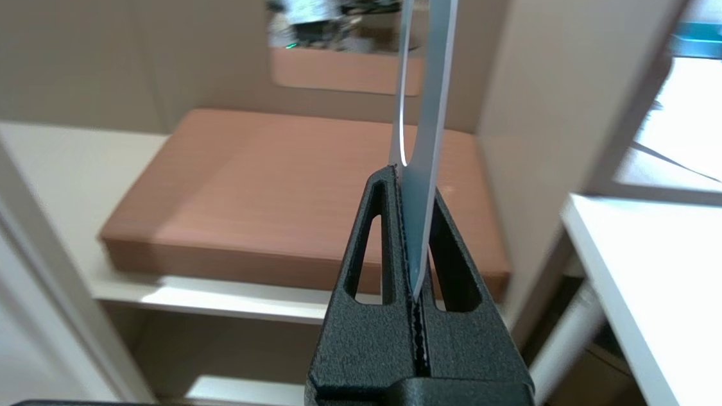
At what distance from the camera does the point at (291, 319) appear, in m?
About 0.683 m

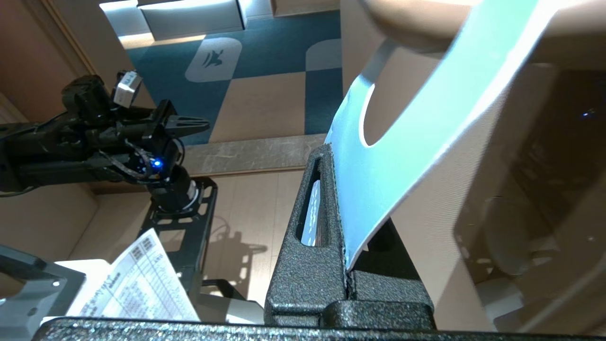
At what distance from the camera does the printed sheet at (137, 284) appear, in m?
About 0.387 m

